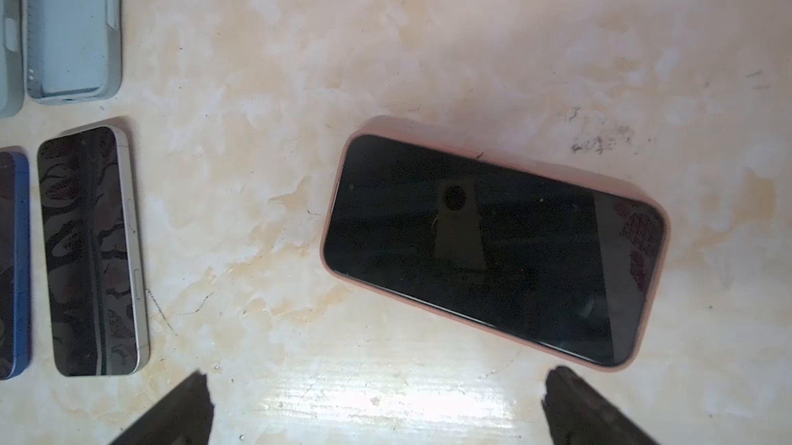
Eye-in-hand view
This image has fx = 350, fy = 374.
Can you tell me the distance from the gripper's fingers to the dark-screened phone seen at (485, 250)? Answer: 89 millimeters
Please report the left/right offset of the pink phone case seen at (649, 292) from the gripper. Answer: Right: 117 millimeters
